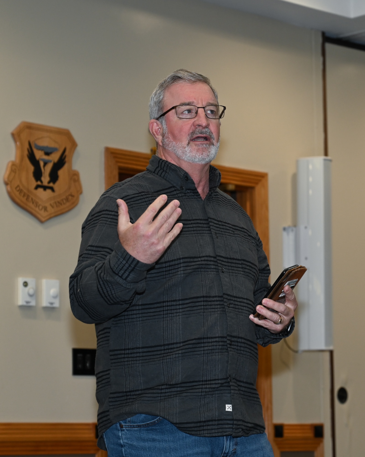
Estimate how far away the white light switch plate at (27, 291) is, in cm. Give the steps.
Edge pixels: (26, 277), (26, 305)
Actual size ~ 13.3 cm
Size in the image = 305 - 277 = 28 px
Focal length ~ 1220 px
Depth = focal length * actual size / size in the image = 1220 * 13.3 / 28 = 579.5 cm
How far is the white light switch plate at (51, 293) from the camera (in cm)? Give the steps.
Edge pixels: (50, 279), (50, 307)
Actual size ~ 13.5 cm
Size in the image = 307 - 279 = 28 px
Depth = focal length * actual size / size in the image = 1220 * 13.5 / 28 = 588.2 cm
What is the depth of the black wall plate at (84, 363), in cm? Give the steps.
Edge pixels: (84, 348), (84, 375)
Actual size ~ 13.3 cm
Size in the image = 375 - 348 = 27 px
Depth = focal length * actual size / size in the image = 1220 * 13.3 / 27 = 601.0 cm
